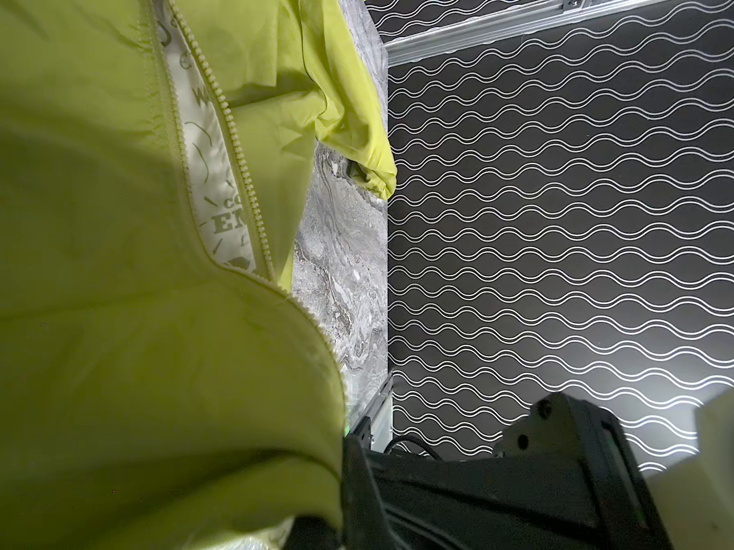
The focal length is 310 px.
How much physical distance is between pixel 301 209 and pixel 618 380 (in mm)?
685

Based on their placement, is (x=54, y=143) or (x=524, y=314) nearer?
(x=54, y=143)

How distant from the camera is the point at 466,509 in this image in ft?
0.338

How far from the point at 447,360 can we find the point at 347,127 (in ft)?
1.833

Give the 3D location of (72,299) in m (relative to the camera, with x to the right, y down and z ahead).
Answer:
(-0.124, 0.010, 0.121)

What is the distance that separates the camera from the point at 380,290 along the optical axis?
672 millimetres

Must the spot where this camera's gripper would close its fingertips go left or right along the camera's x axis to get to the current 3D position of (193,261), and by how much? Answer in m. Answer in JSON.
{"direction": "left", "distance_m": 0.087}

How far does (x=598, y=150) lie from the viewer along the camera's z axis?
625mm

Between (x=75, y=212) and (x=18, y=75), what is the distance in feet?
0.174

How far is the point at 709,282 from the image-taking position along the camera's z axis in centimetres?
58.6

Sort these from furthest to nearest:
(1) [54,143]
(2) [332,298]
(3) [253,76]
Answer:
(2) [332,298]
(3) [253,76]
(1) [54,143]

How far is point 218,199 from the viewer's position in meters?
0.175

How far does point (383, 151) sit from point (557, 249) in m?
0.458

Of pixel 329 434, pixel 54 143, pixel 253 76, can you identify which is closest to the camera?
pixel 329 434

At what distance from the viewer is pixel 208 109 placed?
0.169 metres

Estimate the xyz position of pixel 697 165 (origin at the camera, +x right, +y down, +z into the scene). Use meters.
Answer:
(0.586, -0.183, 0.582)

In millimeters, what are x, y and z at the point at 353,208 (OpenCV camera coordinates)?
(-25, -106, 516)

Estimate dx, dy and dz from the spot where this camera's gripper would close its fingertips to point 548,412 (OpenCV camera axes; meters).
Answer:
(0.085, 0.009, 0.045)

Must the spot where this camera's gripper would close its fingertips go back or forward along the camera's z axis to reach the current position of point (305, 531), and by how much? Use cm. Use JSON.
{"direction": "back", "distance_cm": 3.4}

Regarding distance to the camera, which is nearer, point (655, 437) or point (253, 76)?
point (253, 76)

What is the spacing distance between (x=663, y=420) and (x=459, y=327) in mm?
374

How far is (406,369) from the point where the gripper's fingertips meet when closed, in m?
0.706

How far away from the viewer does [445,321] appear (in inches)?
29.04

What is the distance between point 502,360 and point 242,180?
2.223 ft

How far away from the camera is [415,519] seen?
10.1cm

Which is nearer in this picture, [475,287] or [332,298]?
[332,298]

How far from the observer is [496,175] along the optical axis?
2.246ft
